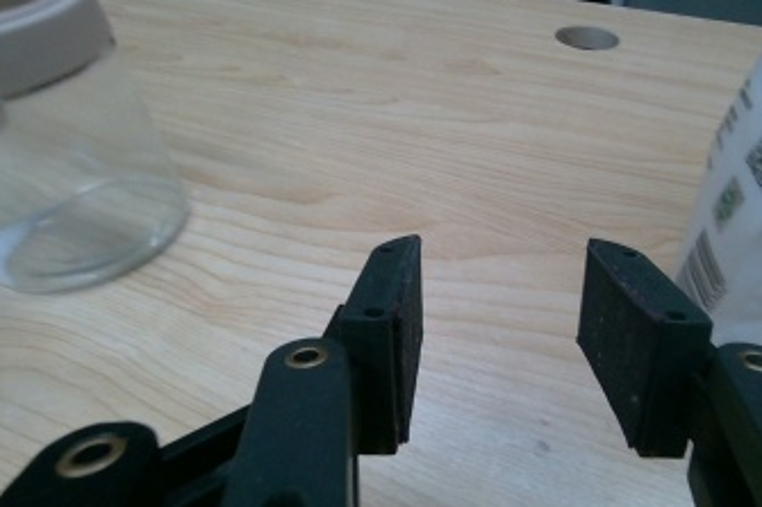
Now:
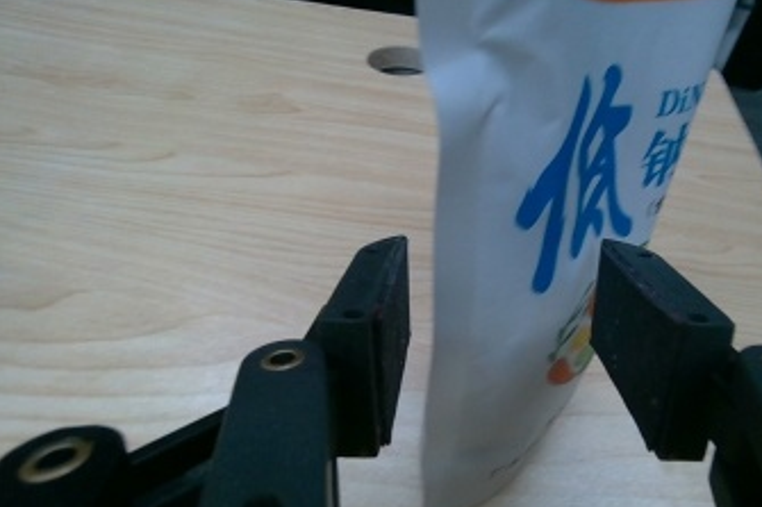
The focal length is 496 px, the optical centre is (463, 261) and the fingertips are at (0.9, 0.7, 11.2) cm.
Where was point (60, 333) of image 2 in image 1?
[328, 223]
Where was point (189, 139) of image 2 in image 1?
[409, 90]
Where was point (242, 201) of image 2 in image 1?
[461, 139]
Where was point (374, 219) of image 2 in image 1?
[582, 162]
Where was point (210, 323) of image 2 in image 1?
[448, 229]
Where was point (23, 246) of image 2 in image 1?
[290, 158]
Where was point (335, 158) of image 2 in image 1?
[538, 111]
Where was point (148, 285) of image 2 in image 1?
[392, 195]
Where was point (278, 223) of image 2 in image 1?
[495, 159]
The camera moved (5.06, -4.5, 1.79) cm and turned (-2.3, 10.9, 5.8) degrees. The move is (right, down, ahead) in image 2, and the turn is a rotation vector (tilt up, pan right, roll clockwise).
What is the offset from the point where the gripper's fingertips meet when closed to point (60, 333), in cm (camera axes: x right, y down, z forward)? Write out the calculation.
Match in image 1: (328, 223)
Lens distortion: small
Corrected for the turn = (328, 223) rotated by (2.3, -10.9, -5.8) degrees = (215, 219)
Parallax in x = 215 - 60 = 155 px
Pixels from centre = 215 - 463 = -248 px
Depth = (focal length · move right - pixels from centre · move ahead) / parallax = (496 · 5.06 - (-248) · 1.79) / 155 = (2509.76 - (-443.92)) / 155 = 2953.68 / 155 = 19.1 cm
Right of the camera ≈ -15.7 cm
Down from the camera ≈ 2.8 cm
From the fingertips = (right, down, depth) - fingertips = (-15.7, 2.8, 19.1) - (0.9, 0.7, 11.2) = (-16.6, 2.1, 7.9) cm
Between the fingers? no
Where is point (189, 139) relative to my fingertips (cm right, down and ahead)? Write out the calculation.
Match in image 1: (409, 90)
Lens distortion: small
Corrected for the turn = (409, 90) rotated by (2.3, -10.9, -5.8) degrees = (289, 71)
Parallax in x = 289 - 189 = 100 px
Pixels from centre = 289 - 463 = -174 px
Depth = (focal length · move right - pixels from centre · move ahead) / parallax = (496 · 5.06 - (-174) · 1.79) / 100 = (2509.76 - (-311.46)) / 100 = 2821.22 / 100 = 28.2 cm
Right of the camera = (x - centre x) · depth / focal length = (189 - 463) · 28.2 / 496 = -15.6 cm
Down from the camera = (y - centre y) · depth / focal length = (139 - 261) · 28.2 / 496 = -6.9 cm
From the fingertips = (right, down, depth) - fingertips = (-15.6, -6.9, 28.2) - (0.9, 0.7, 11.2) = (-16.5, -7.6, 17.0) cm
Between the fingers? no
